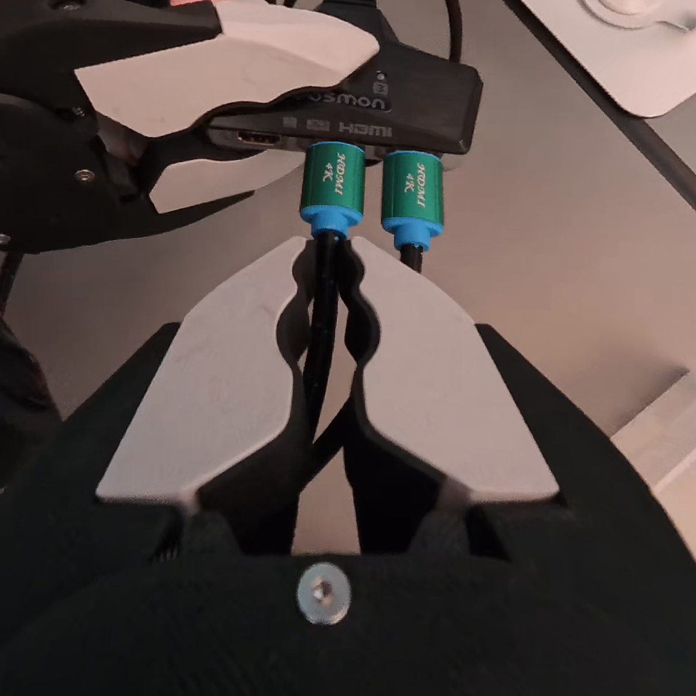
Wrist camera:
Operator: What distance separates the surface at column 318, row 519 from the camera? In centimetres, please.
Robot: ~33.8 cm
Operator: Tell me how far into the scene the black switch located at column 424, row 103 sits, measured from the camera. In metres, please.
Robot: ~0.144 m
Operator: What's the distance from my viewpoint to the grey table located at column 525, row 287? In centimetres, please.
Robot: ~36.0 cm
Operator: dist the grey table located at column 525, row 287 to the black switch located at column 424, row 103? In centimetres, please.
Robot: ~24.6 cm
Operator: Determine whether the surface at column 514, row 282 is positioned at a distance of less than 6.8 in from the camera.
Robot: Nope
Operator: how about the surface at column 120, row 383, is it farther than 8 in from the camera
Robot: Nope
